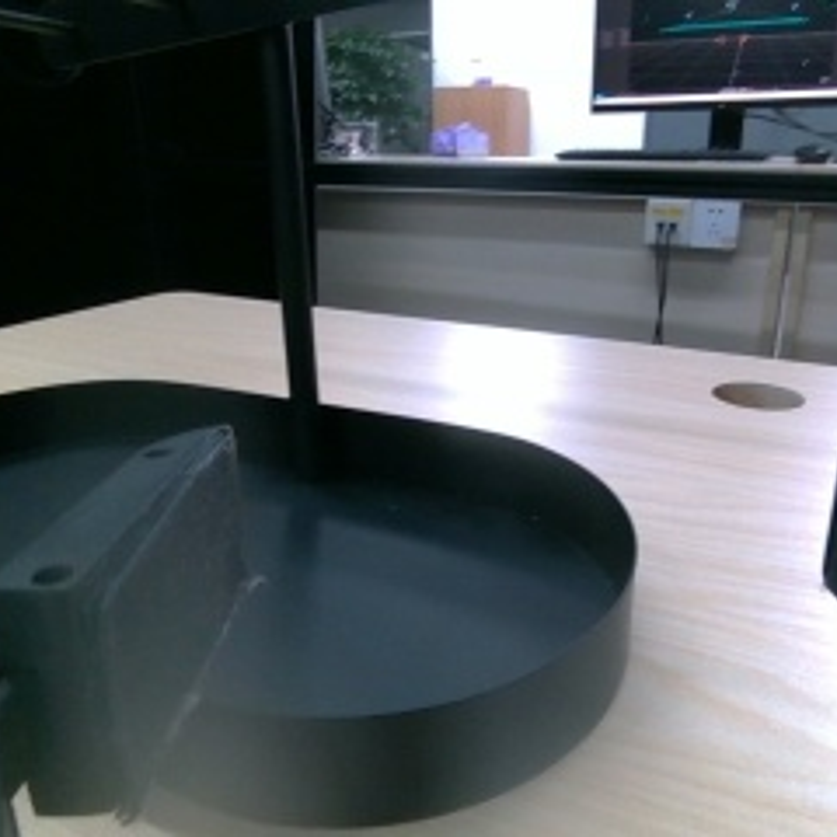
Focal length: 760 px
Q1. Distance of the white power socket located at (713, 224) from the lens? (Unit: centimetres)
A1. About 135.6 centimetres.

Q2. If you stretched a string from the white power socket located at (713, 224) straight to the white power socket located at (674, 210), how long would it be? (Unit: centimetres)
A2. About 7.3 centimetres.

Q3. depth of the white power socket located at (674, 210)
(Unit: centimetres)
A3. About 137.3 centimetres.

